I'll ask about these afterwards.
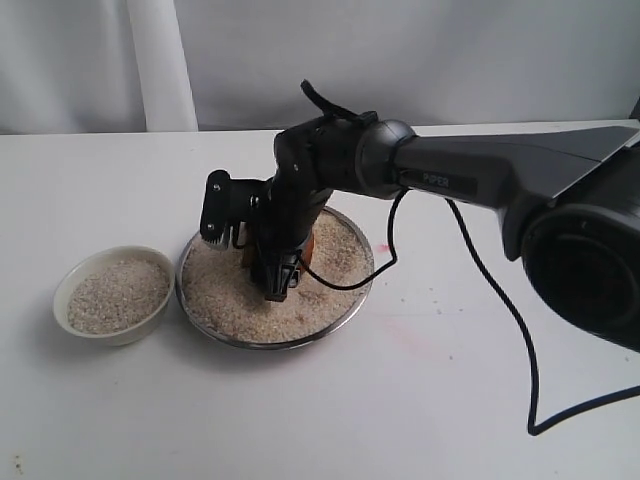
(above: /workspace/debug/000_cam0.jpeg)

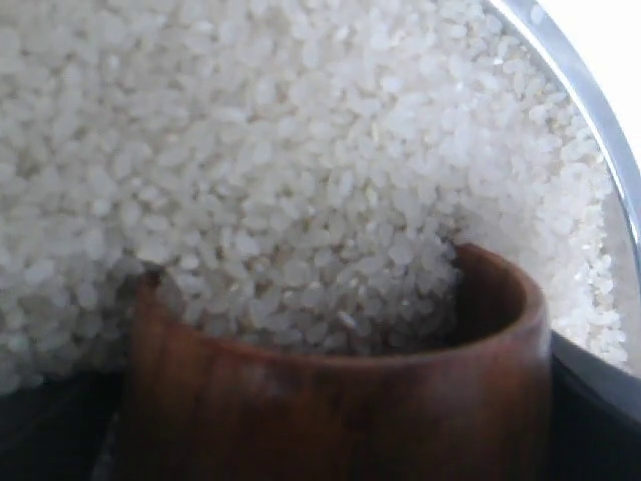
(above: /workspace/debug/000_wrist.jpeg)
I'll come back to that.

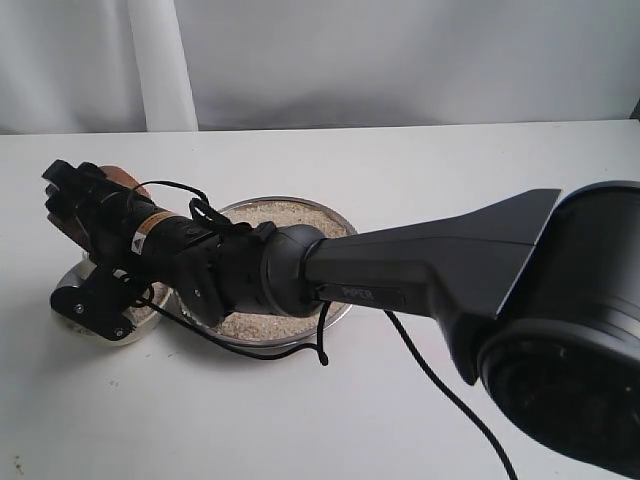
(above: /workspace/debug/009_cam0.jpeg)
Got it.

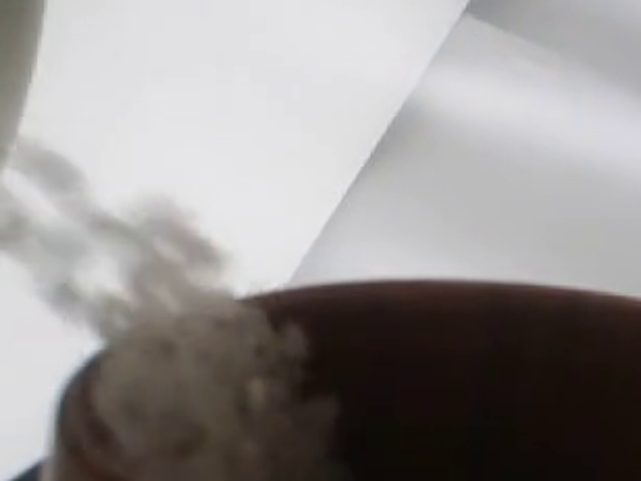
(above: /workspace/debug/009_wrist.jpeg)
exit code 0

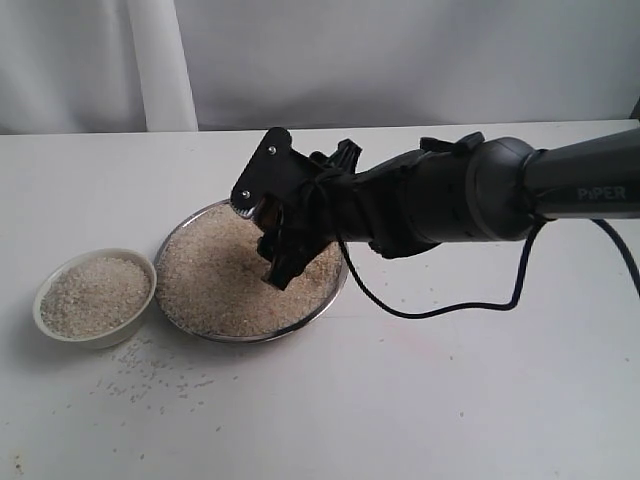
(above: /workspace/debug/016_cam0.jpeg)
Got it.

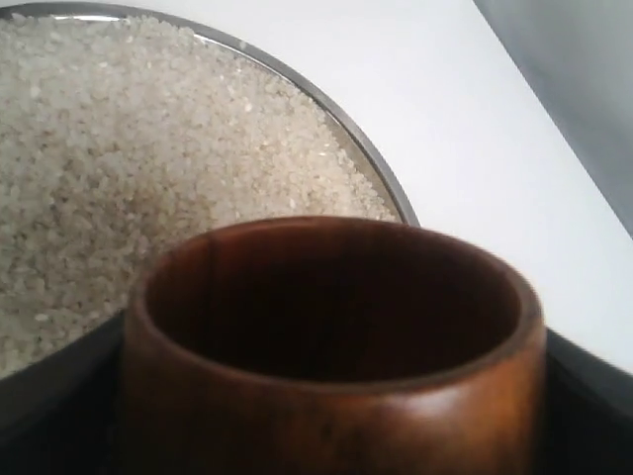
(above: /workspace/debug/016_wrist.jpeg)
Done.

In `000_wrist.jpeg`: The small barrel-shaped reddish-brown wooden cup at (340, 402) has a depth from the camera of 0.065 m.
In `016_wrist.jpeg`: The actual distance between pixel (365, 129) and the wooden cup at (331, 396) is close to 0.243 m.
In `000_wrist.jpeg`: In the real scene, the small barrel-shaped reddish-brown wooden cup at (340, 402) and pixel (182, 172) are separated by 0.051 m, point to point.
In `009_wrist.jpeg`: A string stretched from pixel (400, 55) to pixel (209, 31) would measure 0.243 m.
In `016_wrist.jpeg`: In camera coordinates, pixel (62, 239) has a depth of 0.173 m.
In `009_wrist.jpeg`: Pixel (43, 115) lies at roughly 0.267 m from the camera.
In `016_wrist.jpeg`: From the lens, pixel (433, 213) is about 0.294 m away.
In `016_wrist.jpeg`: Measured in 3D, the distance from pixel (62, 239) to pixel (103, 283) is 0.021 m.
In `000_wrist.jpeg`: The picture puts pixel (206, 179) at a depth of 0.093 m.
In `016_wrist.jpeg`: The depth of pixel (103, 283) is 0.178 m.
